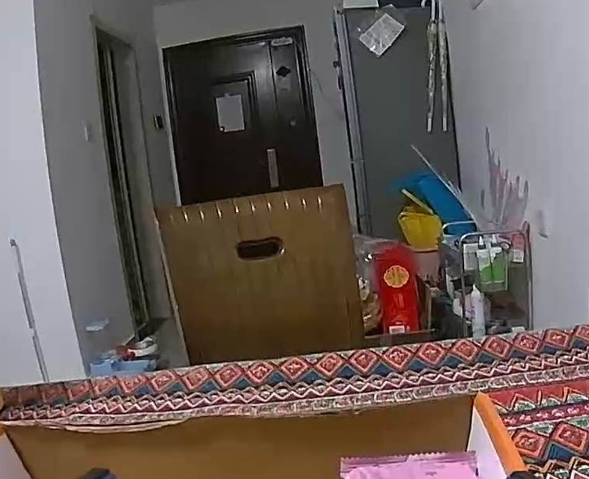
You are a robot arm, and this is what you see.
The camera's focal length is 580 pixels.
Estimate the camera's range to point column 456, row 146. Use a full sentence.
Answer:
Point column 456, row 146 appears at a camera distance of 9.8 feet.
Where along the depth axis is point column 87, row 216, counting from the camera? Use a full sentence.
Answer:
Point column 87, row 216 appears at a camera distance of 10.2 feet.
In terms of distance to the camera, which is greater: point column 192, row 325 or point column 345, row 148? Use a full sentence.
Answer:
Of point column 192, row 325 and point column 345, row 148, the one with the larger depth is point column 345, row 148.
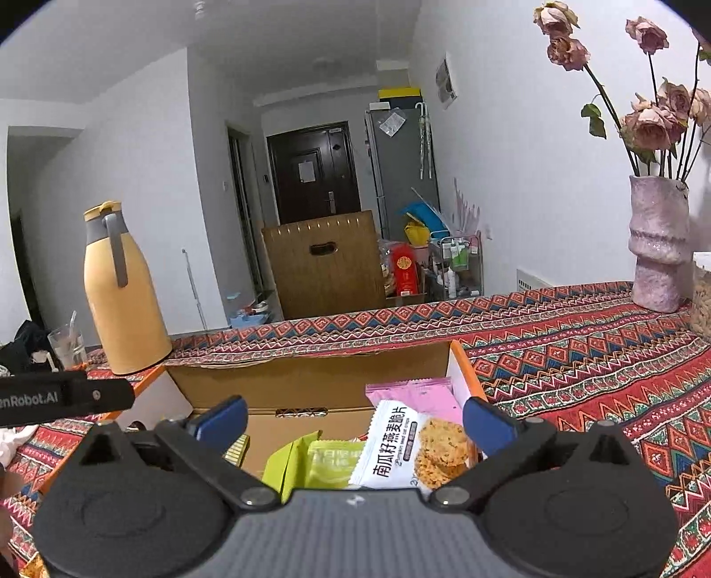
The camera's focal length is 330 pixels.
Estimate the camera's range to point column 400, row 50. Use a full sentence.
Answer:
Point column 400, row 50 appears at a camera distance of 8.4 feet.
Where along the depth axis is point column 496, row 82, counting from the camera? Use a full sentence.
Answer:
Point column 496, row 82 appears at a camera distance of 3.6 feet.
In terms of distance to the camera, which is greater: point column 469, row 227 or point column 461, row 90? Use a full sentence.
Answer:
Of point column 469, row 227 and point column 461, row 90, the one with the larger depth is point column 469, row 227.
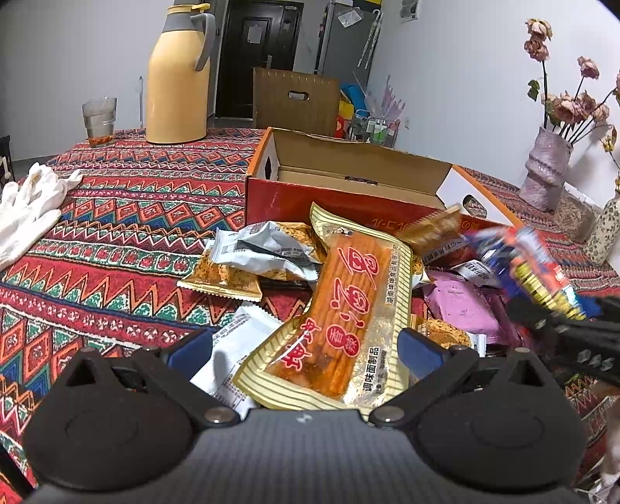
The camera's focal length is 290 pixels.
Estimate the camera's range to point column 514, row 209. Use a full sentence.
Answer:
Point column 514, row 209 appears at a camera distance of 1.9 feet.
Where along the depth axis is point column 157, row 190, counting from the camera? Use a full sentence.
Answer:
Point column 157, row 190 appears at a camera distance of 1.1 feet.
In terms of distance to the camera, which is greater: point column 241, row 102 or point column 482, row 130? Use a full sentence.
Answer:
Of point column 241, row 102 and point column 482, row 130, the one with the larger depth is point column 241, row 102.
